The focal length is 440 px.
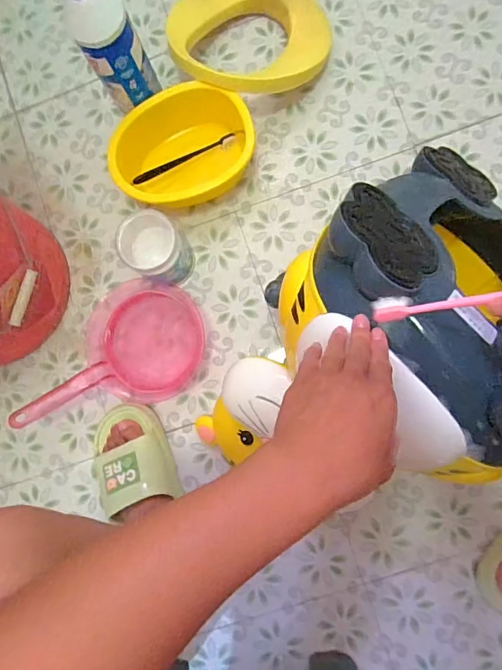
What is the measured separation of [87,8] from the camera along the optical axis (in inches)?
20.21

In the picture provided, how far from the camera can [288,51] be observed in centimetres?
70.4

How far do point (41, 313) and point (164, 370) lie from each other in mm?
199

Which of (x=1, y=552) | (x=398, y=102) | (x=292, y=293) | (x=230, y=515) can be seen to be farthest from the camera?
(x=398, y=102)

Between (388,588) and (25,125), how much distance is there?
94.5 cm

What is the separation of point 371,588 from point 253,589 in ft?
0.575

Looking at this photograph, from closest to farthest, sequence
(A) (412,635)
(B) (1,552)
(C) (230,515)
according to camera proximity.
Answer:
(C) (230,515) → (B) (1,552) → (A) (412,635)

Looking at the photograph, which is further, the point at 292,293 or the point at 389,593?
the point at 389,593

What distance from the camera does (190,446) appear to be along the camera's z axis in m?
0.686

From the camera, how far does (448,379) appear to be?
366 mm

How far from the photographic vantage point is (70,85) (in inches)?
29.55

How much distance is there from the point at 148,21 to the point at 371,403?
778 millimetres

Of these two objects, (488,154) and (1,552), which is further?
(488,154)

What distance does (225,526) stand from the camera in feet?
0.709

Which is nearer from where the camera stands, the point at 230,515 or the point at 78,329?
the point at 230,515

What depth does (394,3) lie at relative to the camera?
73.0cm

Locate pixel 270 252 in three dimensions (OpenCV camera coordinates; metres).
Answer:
(0.031, -0.131, 0.696)

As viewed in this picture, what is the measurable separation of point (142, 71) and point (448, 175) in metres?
0.423

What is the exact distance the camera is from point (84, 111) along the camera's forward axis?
0.745 metres

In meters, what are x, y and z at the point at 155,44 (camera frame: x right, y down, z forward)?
(-0.161, -0.491, 0.744)

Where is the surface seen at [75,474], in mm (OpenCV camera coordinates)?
(-279, 222, 699)

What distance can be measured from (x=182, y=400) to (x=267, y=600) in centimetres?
32.4

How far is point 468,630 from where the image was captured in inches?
25.34
